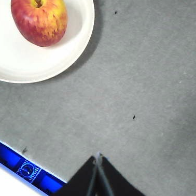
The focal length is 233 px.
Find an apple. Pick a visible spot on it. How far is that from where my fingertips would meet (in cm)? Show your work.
Where the fingertips would meet: at (100, 161), depth ≈ 13.4 cm
Apple: at (39, 17), depth ≈ 28.9 cm
Forward = object depth - fingertip depth = 28.9 - 13.4 = 15.5 cm
Right of the fingertips ≈ -7.4 cm
Down from the fingertips ≈ -14.7 cm
Distance = √(forward² + right² + down²) = √(15.5² + (-7.4)² + (-14.7)²) = 22.6 cm
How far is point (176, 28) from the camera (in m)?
0.362
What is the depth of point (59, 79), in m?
0.348
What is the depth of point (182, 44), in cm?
35.9
